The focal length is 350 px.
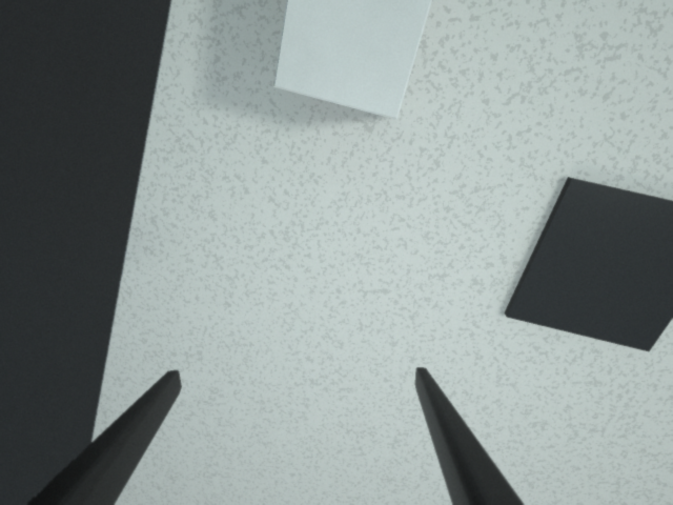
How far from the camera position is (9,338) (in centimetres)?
161.5

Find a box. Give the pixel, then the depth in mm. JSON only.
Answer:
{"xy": [351, 51], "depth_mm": 154}

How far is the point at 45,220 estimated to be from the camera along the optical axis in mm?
1348

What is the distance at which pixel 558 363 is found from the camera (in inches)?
11.13

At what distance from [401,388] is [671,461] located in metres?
0.24

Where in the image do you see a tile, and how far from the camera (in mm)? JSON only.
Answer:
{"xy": [602, 266], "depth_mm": 243}

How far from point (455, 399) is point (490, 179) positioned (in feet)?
0.64

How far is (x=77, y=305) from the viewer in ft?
4.88

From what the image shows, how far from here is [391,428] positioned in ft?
1.09

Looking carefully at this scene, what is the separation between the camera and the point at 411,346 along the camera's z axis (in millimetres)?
295

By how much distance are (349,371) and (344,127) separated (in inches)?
8.18

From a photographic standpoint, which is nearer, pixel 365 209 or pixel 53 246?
pixel 365 209

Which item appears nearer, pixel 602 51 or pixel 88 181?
pixel 602 51

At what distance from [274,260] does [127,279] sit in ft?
0.45

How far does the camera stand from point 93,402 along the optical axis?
1.71m

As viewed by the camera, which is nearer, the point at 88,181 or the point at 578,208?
the point at 578,208

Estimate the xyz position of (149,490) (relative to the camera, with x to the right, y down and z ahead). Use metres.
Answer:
(-0.226, 0.288, 0.420)

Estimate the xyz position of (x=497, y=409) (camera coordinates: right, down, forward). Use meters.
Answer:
(0.143, 0.140, 0.308)

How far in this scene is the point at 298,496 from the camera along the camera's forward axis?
1.272 ft
